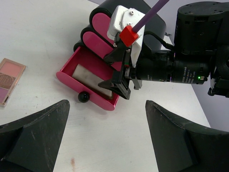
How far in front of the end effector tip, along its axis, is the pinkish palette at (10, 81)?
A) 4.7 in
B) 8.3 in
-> A) 4.7 in
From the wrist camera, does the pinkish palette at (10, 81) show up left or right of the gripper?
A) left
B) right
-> A) left
